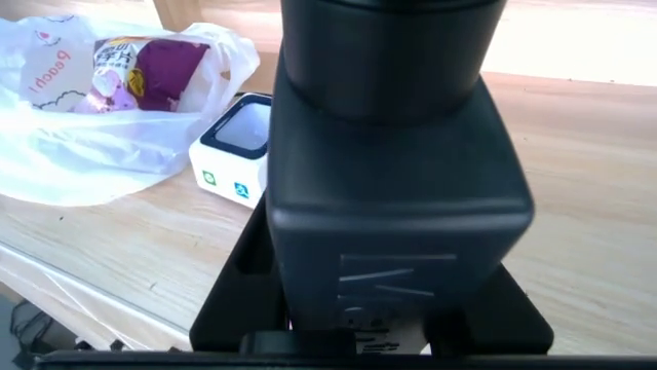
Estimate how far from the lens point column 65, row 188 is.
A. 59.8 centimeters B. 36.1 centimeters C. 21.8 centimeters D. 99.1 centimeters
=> B
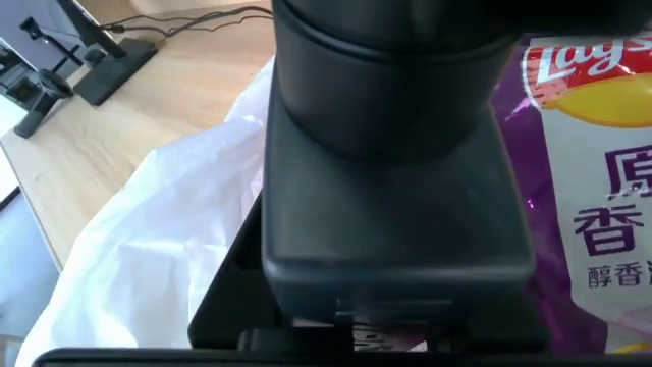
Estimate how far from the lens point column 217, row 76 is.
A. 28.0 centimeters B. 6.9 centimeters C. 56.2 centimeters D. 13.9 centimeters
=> C
